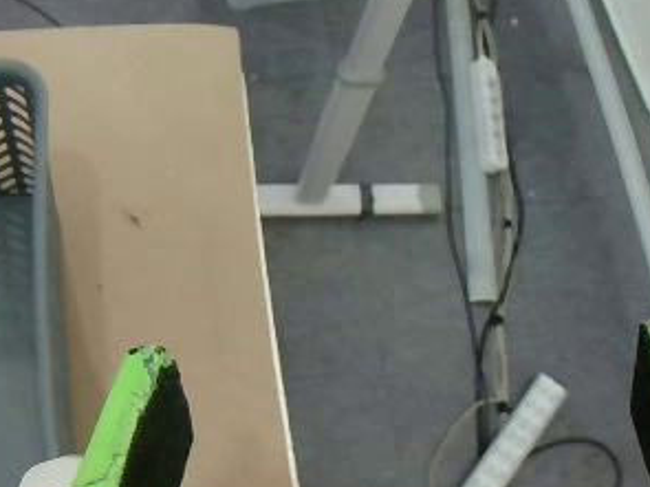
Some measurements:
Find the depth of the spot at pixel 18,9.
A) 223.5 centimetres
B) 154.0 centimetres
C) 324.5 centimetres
B
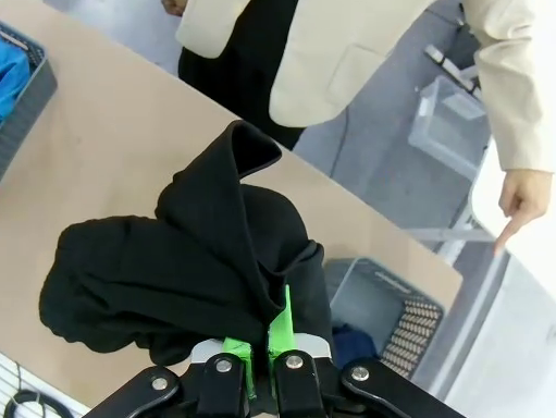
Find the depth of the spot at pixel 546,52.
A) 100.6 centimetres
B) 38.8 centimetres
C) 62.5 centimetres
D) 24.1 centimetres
A
